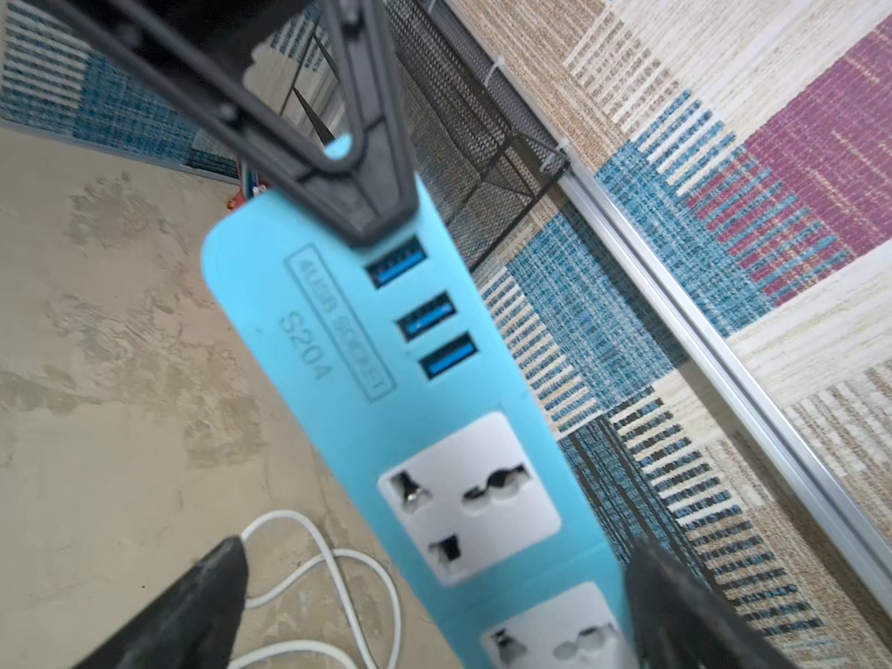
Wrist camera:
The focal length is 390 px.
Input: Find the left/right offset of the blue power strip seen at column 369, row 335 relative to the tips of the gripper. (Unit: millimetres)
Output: 15 millimetres left
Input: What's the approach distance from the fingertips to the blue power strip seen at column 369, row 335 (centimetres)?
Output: 0.9 centimetres
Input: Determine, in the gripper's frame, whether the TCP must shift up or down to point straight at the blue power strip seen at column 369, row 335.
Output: up
